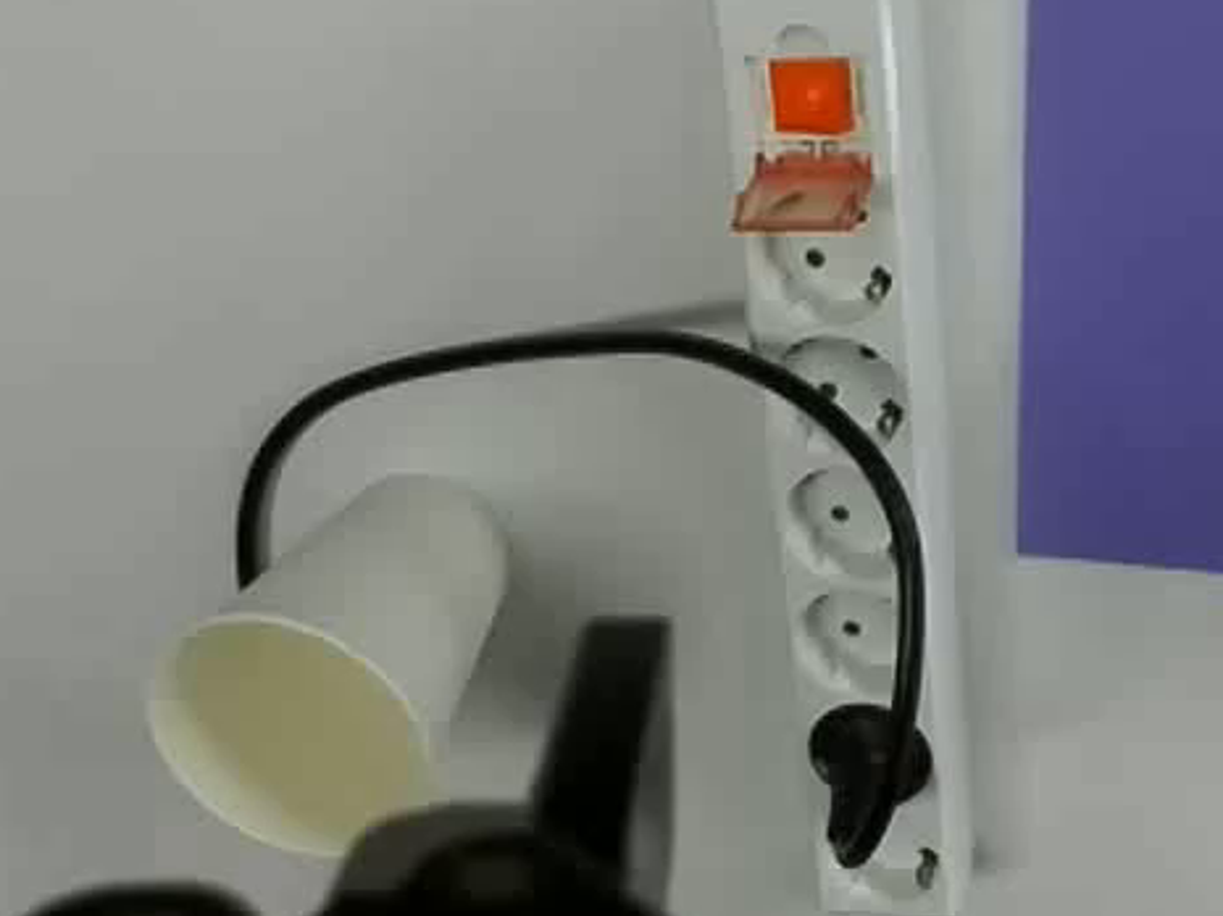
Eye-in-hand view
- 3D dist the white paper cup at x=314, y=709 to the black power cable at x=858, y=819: 176 mm
